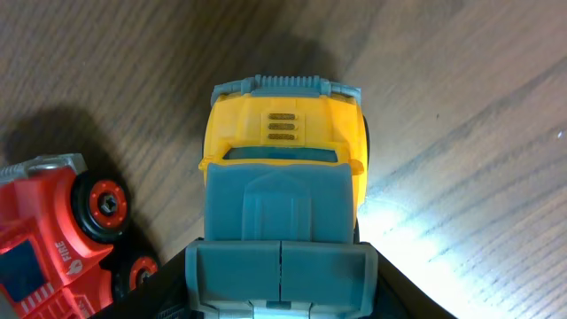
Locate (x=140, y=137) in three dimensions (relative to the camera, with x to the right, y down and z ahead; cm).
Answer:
(-6.9, -1.0, 14.0)

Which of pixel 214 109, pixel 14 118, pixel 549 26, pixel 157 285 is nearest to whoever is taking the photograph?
pixel 157 285

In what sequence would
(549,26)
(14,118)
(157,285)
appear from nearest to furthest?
(157,285), (549,26), (14,118)

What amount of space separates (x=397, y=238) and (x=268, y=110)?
10.1 centimetres

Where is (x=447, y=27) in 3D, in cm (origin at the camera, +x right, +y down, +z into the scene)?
(7.0, -5.5, 11.9)

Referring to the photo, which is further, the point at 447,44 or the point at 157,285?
the point at 447,44

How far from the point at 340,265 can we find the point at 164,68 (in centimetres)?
11.2

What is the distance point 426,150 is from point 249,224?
0.097 m

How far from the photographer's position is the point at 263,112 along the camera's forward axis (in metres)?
0.090

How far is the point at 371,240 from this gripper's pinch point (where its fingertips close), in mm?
70

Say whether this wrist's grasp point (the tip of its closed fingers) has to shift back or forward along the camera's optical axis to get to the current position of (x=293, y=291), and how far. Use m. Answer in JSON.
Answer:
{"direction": "back", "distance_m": 0.022}

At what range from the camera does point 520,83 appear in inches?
4.84

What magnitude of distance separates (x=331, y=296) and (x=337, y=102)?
57mm

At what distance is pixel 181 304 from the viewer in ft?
0.251

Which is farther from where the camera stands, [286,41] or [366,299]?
[286,41]

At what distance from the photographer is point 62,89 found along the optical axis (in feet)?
0.445

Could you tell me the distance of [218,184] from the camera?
0.080m

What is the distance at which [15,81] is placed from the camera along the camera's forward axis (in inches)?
5.35

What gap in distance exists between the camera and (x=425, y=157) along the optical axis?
0.134 metres

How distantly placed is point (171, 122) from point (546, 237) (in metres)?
0.192

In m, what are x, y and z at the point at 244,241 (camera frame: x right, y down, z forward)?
(-0.010, 0.022, 0.076)

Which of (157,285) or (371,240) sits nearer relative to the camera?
(157,285)

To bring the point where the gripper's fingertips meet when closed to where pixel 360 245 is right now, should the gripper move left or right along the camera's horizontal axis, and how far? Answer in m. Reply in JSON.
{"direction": "right", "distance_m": 0.021}

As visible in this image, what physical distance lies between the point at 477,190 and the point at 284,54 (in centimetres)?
11.2

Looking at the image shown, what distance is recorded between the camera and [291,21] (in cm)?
12.2

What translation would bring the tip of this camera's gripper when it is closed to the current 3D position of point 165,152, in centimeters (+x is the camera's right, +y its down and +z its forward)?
(-5.7, -3.7, 4.6)

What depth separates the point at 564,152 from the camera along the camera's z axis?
0.130 metres
